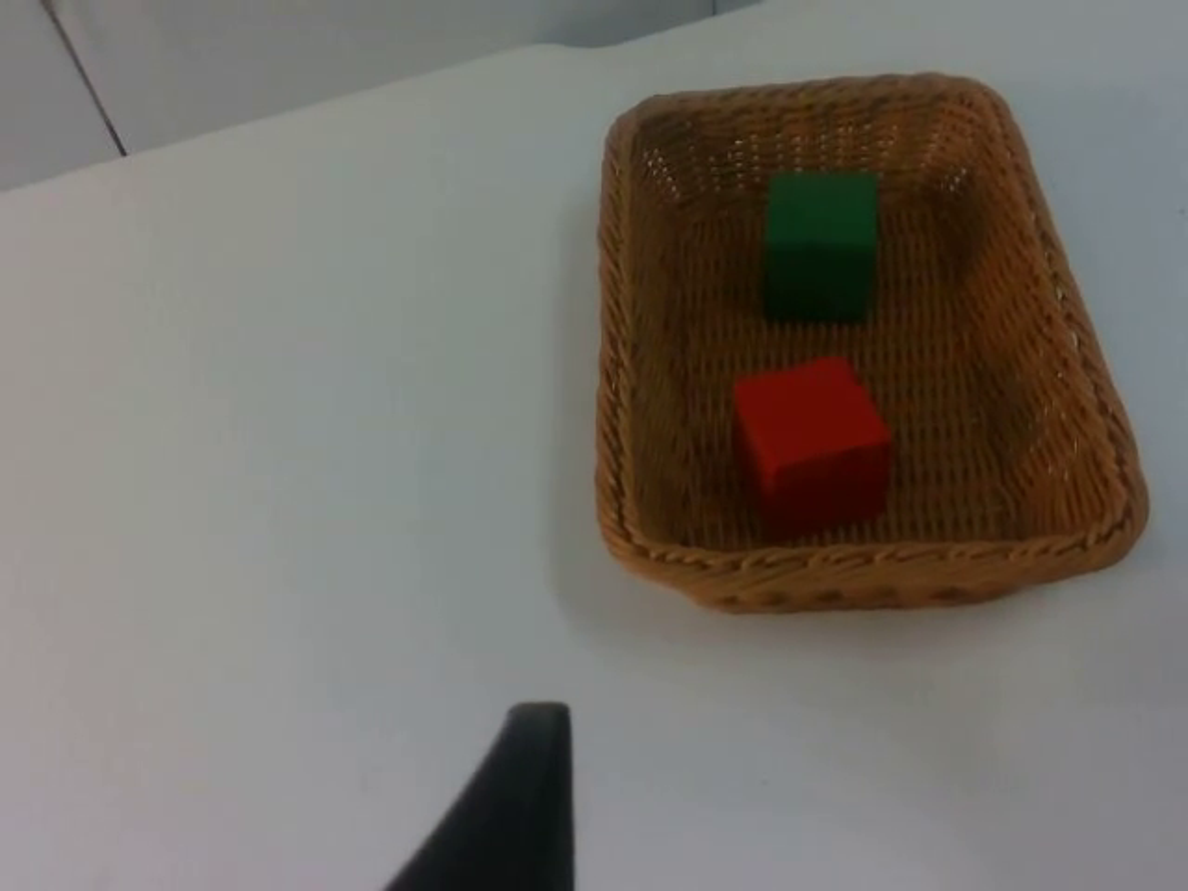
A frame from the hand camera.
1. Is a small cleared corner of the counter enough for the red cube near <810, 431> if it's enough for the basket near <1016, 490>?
yes
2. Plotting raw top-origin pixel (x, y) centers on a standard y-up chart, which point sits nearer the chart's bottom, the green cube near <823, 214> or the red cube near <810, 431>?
the green cube
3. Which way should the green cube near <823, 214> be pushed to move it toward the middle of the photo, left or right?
left
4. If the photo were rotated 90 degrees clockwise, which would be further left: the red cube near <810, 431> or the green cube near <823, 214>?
the red cube
